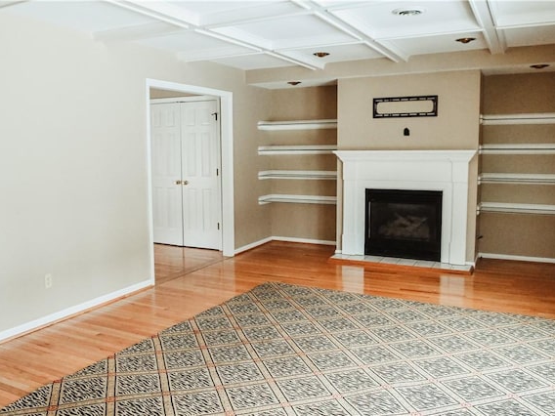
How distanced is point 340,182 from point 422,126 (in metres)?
1.17

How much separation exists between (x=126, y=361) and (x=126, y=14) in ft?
8.04

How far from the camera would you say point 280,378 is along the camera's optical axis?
10.4ft

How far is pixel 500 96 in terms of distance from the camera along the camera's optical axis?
20.3 feet

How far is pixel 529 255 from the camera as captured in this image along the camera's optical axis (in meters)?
6.28

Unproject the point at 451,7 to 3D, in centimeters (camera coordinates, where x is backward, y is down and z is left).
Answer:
(-390, -148, -128)

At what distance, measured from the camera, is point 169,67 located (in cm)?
529

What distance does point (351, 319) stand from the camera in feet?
13.8

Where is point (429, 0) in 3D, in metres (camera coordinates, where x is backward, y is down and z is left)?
(-3.70, -1.45, -1.06)

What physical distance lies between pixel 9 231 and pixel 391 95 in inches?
167

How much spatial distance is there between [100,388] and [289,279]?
2.77m

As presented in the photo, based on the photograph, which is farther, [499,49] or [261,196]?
[261,196]

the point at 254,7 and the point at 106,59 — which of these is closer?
the point at 254,7

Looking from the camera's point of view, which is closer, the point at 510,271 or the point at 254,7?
the point at 254,7

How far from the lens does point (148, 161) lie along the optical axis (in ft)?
16.7

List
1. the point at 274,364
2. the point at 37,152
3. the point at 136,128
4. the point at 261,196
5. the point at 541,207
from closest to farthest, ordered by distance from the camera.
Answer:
1. the point at 274,364
2. the point at 37,152
3. the point at 136,128
4. the point at 541,207
5. the point at 261,196

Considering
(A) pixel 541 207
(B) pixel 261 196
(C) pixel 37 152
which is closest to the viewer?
(C) pixel 37 152

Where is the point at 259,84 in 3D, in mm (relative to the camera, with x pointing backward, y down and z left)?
(-6719, -1584, 232)

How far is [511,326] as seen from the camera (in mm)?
4046

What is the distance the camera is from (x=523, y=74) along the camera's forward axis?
238 inches

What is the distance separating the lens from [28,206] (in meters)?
3.91

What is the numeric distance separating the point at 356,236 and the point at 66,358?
3.80 meters

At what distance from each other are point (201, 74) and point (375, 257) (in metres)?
2.90
